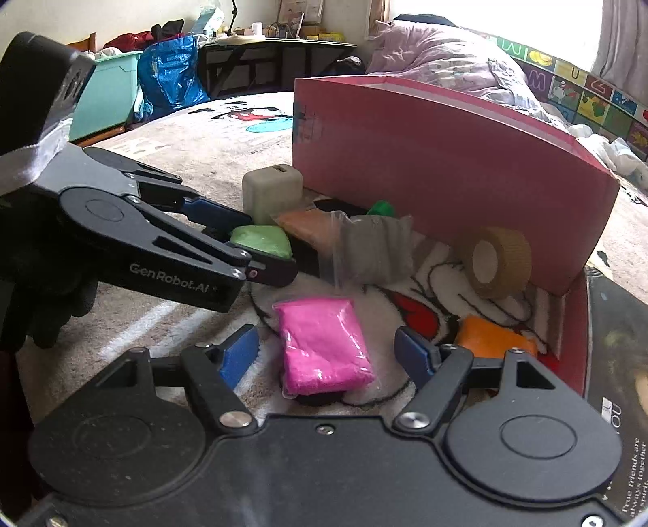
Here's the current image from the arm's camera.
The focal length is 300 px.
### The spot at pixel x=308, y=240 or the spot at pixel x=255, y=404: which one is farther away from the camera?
Of the pair the spot at pixel x=308, y=240 and the spot at pixel x=255, y=404, the one farther out is the spot at pixel x=308, y=240.

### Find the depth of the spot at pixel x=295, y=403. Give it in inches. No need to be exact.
The distance from the camera to the spot at pixel x=295, y=403 is 5 inches.

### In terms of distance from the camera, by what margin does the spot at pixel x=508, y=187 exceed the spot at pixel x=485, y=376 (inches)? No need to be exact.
The distance from the camera to the spot at pixel x=508, y=187 exceeds that to the spot at pixel x=485, y=376 by 4 inches.

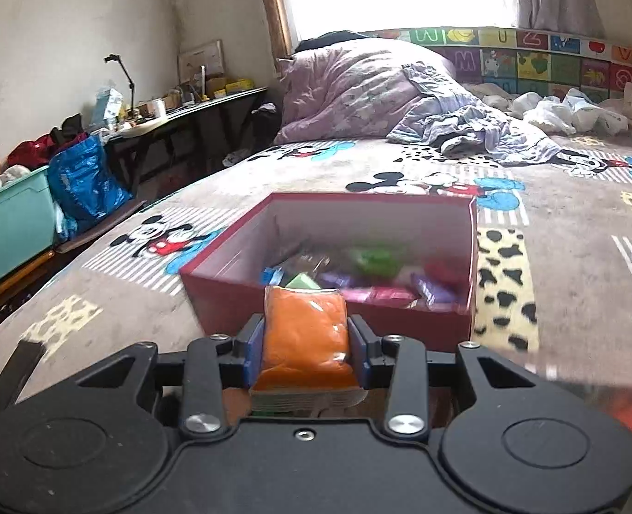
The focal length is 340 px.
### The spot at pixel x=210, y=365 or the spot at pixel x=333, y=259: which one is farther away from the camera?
Of the pair the spot at pixel x=210, y=365 and the spot at pixel x=333, y=259, the one farther out is the spot at pixel x=333, y=259.

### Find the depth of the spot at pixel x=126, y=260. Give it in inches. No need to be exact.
The distance from the camera to the spot at pixel x=126, y=260 is 24 inches.

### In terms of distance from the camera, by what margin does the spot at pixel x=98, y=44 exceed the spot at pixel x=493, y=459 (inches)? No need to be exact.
The distance from the camera to the spot at pixel x=98, y=44 exceeds that to the spot at pixel x=493, y=459 by 51 inches.

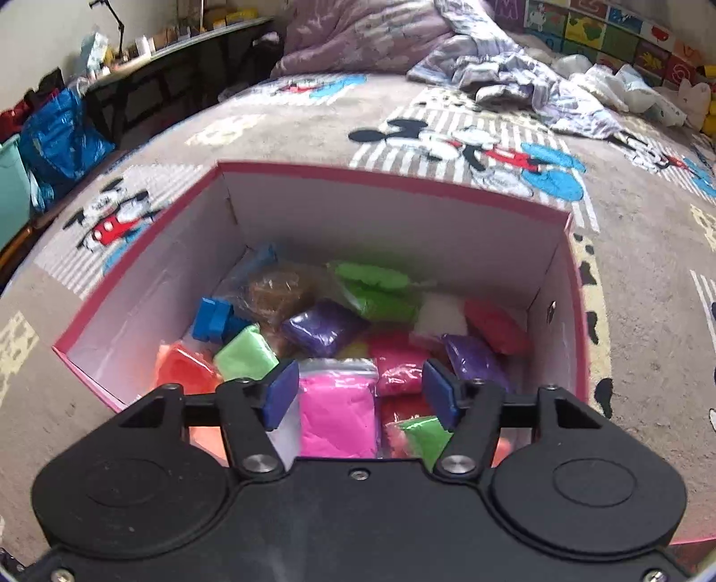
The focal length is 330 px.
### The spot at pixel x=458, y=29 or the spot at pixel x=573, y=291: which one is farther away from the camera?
Of the pair the spot at pixel x=458, y=29 and the spot at pixel x=573, y=291, the one farther out is the spot at pixel x=458, y=29.

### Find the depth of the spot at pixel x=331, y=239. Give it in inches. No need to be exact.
The distance from the camera to the spot at pixel x=331, y=239 is 10 inches.

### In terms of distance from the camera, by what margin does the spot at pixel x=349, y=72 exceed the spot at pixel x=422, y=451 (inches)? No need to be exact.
The distance from the camera to the spot at pixel x=349, y=72 exceeds that to the spot at pixel x=422, y=451 by 26 inches.

